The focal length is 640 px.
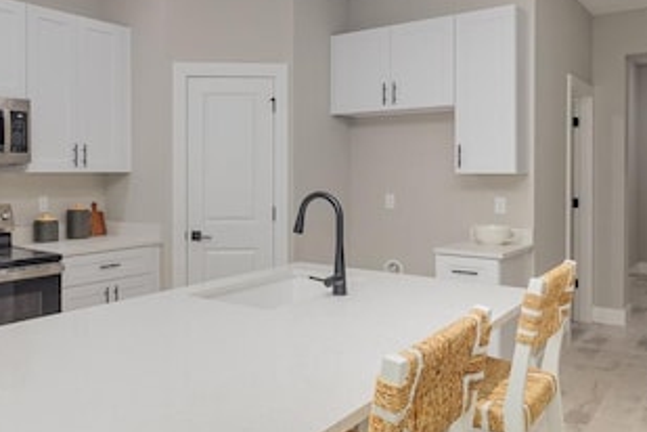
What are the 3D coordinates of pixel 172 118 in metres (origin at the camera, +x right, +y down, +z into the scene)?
(-1.03, -0.66, 4.22)

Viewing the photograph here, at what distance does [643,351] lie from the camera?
17.1ft

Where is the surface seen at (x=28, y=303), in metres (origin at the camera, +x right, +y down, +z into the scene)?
(-1.61, 0.48, 3.31)

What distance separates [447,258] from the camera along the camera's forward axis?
417 cm

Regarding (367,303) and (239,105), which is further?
(239,105)

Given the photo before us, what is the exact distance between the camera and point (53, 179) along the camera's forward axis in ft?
13.8

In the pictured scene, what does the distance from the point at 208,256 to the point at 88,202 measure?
996 millimetres

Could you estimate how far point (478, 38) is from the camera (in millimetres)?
4274

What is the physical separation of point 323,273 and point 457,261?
1686 mm

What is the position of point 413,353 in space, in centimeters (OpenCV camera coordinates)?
(13, 21, 106)

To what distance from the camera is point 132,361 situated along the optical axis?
1485 mm

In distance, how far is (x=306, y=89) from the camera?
4.53m

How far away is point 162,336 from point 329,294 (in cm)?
79

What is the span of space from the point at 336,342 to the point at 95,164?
118 inches

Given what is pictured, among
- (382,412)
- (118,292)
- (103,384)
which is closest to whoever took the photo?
(382,412)

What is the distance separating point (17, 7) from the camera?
3552 mm

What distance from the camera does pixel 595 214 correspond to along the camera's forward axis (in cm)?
597

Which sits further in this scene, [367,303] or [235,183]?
[235,183]

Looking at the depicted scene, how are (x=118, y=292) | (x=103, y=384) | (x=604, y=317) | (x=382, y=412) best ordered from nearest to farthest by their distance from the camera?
(x=382, y=412)
(x=103, y=384)
(x=118, y=292)
(x=604, y=317)

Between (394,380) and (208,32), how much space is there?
145 inches

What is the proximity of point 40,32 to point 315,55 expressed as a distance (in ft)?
6.26

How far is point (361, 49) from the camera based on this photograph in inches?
184

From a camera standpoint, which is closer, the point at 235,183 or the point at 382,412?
the point at 382,412
